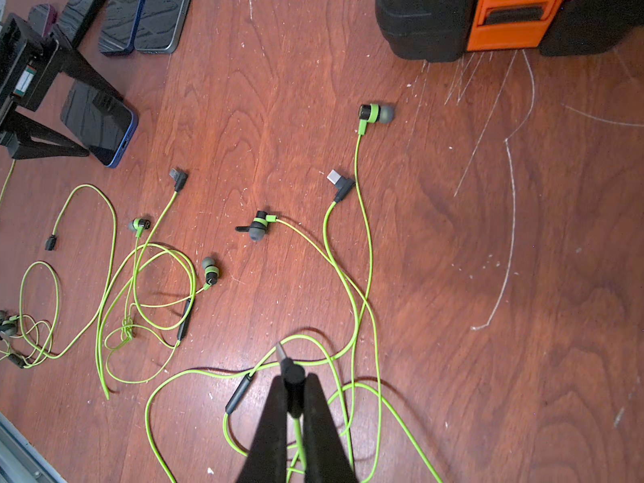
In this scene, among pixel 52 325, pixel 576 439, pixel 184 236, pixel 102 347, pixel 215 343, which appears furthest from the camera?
pixel 52 325

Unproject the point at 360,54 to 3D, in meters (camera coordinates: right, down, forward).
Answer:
(0.029, -0.138, 0.216)

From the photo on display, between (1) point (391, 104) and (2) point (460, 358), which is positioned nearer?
(2) point (460, 358)

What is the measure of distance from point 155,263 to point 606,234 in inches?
13.39

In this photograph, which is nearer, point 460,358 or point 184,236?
point 460,358

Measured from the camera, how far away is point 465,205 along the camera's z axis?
0.18 metres

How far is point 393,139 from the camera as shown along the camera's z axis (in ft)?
0.66

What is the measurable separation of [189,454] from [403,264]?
9.31 inches

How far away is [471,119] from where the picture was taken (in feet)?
0.61

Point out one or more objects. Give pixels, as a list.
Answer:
- dark plug [281, 351]

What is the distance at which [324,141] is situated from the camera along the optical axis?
0.22 meters

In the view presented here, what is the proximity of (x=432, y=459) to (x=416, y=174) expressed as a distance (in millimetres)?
168

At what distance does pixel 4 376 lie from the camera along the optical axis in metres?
0.33

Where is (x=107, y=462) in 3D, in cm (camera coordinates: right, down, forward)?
(-21.8, 21.0, 25.9)

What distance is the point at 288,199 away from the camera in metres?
0.22

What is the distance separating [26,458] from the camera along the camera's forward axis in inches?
11.79

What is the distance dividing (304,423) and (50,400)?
413 mm

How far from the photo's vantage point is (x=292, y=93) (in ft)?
0.76
